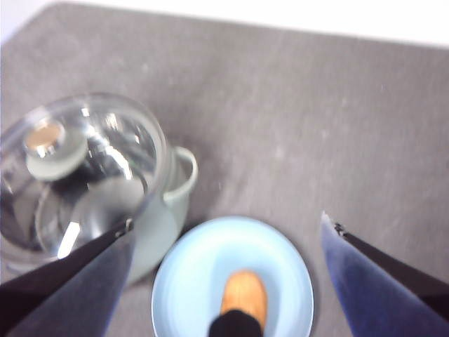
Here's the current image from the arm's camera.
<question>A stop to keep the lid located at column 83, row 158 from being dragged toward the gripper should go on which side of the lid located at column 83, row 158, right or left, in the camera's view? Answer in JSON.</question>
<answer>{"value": "right"}</answer>
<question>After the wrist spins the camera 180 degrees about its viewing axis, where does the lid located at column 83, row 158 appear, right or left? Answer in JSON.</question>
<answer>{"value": "right"}</answer>
